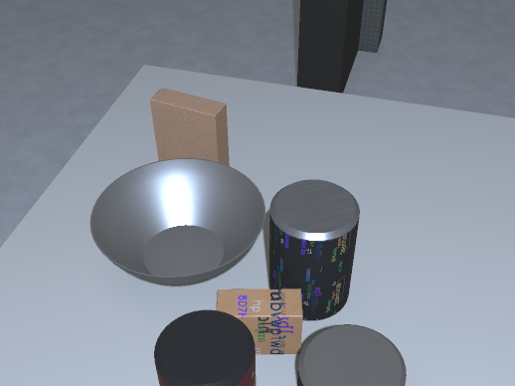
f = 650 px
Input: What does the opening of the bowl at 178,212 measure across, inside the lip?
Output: 16 cm
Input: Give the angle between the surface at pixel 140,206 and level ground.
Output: 51 degrees
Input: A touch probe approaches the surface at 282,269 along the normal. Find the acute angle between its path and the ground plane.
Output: 0 degrees
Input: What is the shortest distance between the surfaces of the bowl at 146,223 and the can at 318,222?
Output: 1 cm
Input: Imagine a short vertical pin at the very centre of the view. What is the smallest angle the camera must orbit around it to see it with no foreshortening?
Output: 41 degrees
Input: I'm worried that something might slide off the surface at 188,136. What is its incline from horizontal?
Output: 90 degrees
